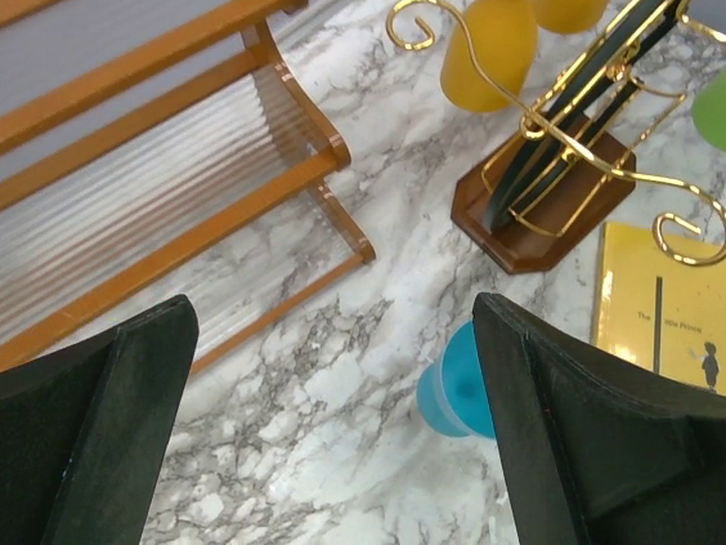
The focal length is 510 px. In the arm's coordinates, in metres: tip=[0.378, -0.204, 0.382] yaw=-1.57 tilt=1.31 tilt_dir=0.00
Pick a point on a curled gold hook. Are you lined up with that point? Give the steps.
Curled gold hook: pixel (653, 178)
Spot straight below the gripper: (352, 423)
Error right in the image ≈ 0.178 m
Error up in the image ≈ 0.108 m
Image right, in the arm's axes = (cos(yaw), sin(yaw)) = (cos(-1.57), sin(-1.57)) = (0.001, -1.000)
Image up, in the arm's axes = (-sin(yaw), cos(yaw)) = (1.000, 0.001)
Move = error right × image right + error up × image up = 0.178 × (0.001, -1.000) + 0.108 × (1.000, 0.001) = (0.108, -0.178) m
Target = tip + move = (0.378, -0.204) + (0.108, -0.178) = (0.486, -0.382) m
Length of the move = √(0.108² + (-0.178)²) = 0.208 m
Lined up (within 0.02 m)? 0.208 ≥ 0.02, so no
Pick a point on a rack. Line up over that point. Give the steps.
Rack: pixel (135, 135)
Spot straight below the gripper: (352, 423)
Error right in the image ≈ -0.178 m
Error up in the image ≈ 0.214 m
Image right, in the arm's axes = (cos(yaw), sin(yaw)) = (cos(-1.57), sin(-1.57)) = (0.001, -1.000)
Image up, in the arm's axes = (-sin(yaw), cos(yaw)) = (1.000, 0.001)
Move = error right × image right + error up × image up = -0.178 × (0.001, -1.000) + 0.214 × (1.000, 0.001) = (0.214, 0.178) m
Target = tip + move = (0.378, -0.204) + (0.214, 0.178) = (0.592, -0.026) m
Length of the move = √(0.214² + 0.178²) = 0.278 m
Lined up already (within 0.02 m)? 0.278 ≥ 0.02, so no
